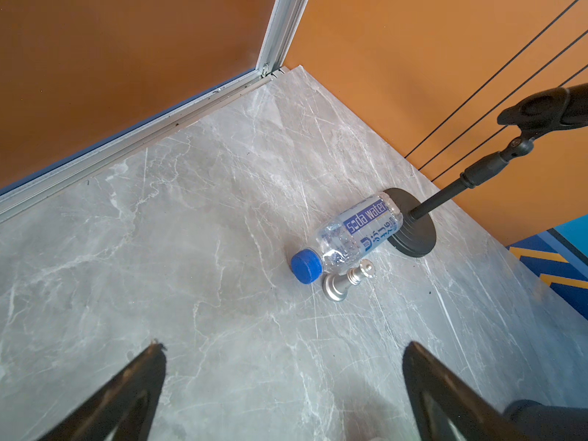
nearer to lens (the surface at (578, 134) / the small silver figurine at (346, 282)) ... the small silver figurine at (346, 282)
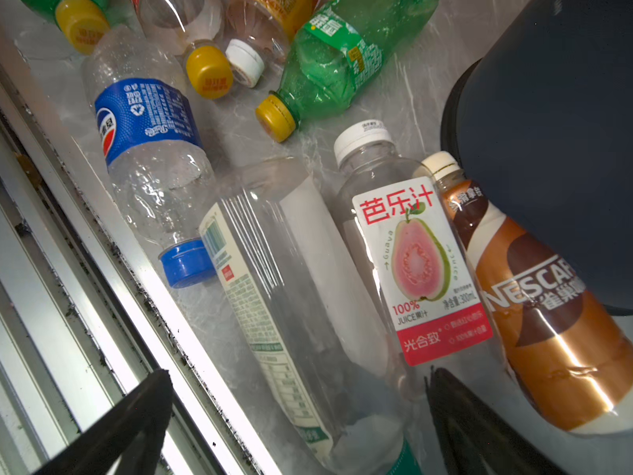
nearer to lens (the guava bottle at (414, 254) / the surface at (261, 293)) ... the surface at (261, 293)
